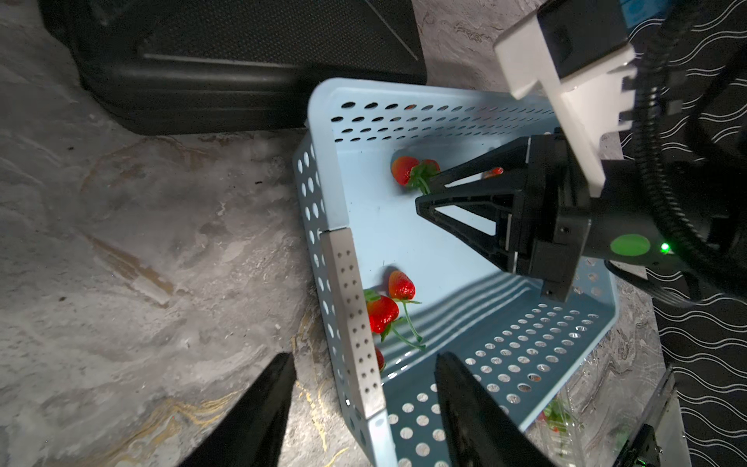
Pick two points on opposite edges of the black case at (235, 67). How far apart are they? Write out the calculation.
Actual span: about 17.7 cm
Edges: (78, 67), (425, 67)
Span in the image = 425 - 78 = 347 px
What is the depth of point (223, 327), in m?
0.16
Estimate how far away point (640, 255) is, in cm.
15.0
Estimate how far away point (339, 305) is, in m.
0.13
